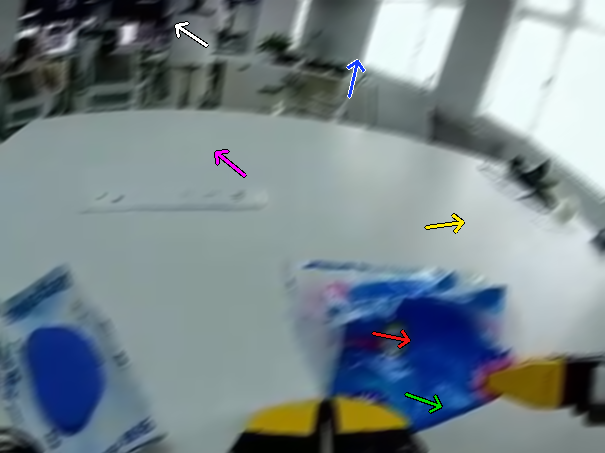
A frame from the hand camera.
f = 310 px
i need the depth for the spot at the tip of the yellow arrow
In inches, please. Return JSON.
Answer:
{"value_in": 23.8}
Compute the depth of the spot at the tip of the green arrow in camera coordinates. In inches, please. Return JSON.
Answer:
{"value_in": 4.8}
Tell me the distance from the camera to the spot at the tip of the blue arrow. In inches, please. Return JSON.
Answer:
{"value_in": 166.1}
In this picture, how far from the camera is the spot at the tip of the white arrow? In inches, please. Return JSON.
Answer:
{"value_in": 78.4}
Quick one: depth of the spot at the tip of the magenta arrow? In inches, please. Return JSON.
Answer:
{"value_in": 24.7}
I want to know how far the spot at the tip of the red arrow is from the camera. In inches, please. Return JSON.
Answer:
{"value_in": 5.4}
